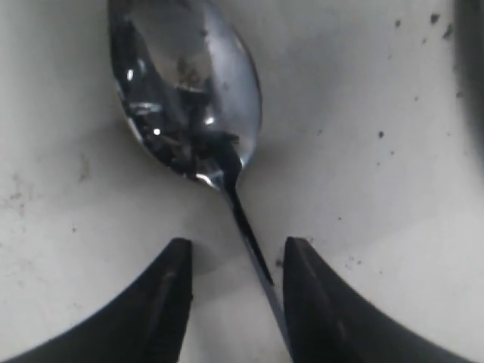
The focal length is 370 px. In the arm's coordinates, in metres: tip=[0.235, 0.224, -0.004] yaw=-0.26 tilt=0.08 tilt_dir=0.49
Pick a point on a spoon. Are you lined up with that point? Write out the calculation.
Spoon: at (184, 69)
Spot straight below the gripper: (238, 254)
Error right in the image ≈ -0.017 m
Error up in the image ≈ 0.061 m
Image right, in the arm's axes = (cos(yaw), sin(yaw)) = (cos(-0.26), sin(-0.26)) = (0.966, -0.257)
Image up, in the arm's axes = (-sin(yaw), cos(yaw)) = (0.257, 0.966)
Move = error right × image right + error up × image up = -0.017 × (0.966, -0.257) + 0.061 × (0.257, 0.966) = (-0.001, 0.063) m
New position = tip + move = (0.235, 0.224) + (-0.001, 0.063) = (0.234, 0.287) m
Distance to move = √((-0.001)² + 0.063²) = 0.063 m
Lined up (within 0.02 m)? 0.063 ≥ 0.02, so no
